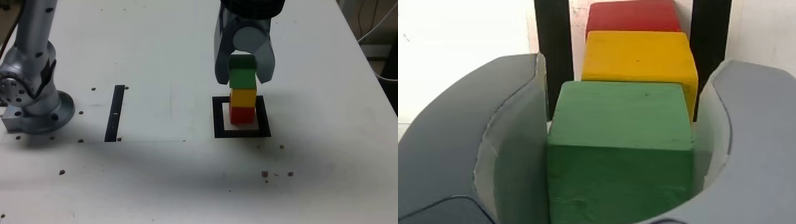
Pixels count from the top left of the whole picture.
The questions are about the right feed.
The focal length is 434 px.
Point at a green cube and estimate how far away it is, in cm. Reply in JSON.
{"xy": [620, 147], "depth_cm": 11.3}
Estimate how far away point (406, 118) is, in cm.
28.0
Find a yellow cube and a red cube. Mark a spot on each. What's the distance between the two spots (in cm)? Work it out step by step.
Yellow cube: pixel (639, 59), depth ≈ 15.9 cm
Red cube: pixel (633, 16), depth ≈ 20.2 cm
Offset across the image ≈ 2.5 cm
Depth offset = 20.2 - 15.9 = 4.3 cm
Total distance = sqrt(offset across the image^2 + depth offset^2) = sqrt(2.5^2 + 4.3^2) = 5.0 cm
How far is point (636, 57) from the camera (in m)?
0.161
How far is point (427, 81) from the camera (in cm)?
26.2
